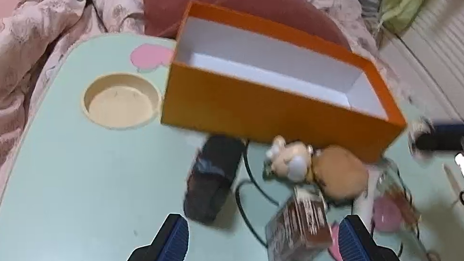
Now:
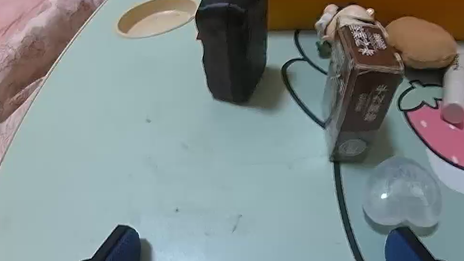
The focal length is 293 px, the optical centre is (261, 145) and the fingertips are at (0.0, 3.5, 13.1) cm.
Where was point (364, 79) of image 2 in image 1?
[309, 250]
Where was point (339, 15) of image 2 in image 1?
[290, 164]
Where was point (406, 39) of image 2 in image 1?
[330, 177]
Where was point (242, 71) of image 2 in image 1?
[216, 207]
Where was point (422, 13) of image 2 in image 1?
[345, 142]
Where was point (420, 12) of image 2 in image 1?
[344, 141]
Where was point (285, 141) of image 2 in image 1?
[241, 259]
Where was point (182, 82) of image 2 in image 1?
[154, 194]
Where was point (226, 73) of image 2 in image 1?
[203, 207]
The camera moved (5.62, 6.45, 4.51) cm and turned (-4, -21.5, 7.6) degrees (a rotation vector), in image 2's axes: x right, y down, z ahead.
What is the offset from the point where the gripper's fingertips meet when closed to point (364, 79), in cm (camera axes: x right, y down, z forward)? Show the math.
In image 1: (309, 250)
Lens distortion: too large to triangulate
Depth by eye ≈ 9.7 cm
Right of the camera ≈ 3.7 cm
Down from the camera ≈ -2.3 cm
Offset = (right, down, depth) - fingertips = (3.7, -2.3, 9.7) - (0.0, 3.5, 13.1) = (3.7, -5.8, -3.4) cm
Would closing now pinch that exact spot? no
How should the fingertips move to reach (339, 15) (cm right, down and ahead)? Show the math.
In image 1: (290, 164)
Lens distortion: too large to triangulate
Depth by eye ≈ 16.9 cm
Right of the camera ≈ 5.0 cm
Down from the camera ≈ -8.3 cm
Offset = (right, down, depth) - fingertips = (5.0, -8.3, 16.9) - (0.0, 3.5, 13.1) = (5.0, -11.8, 3.8) cm
Would closing now pinch that exact spot? no
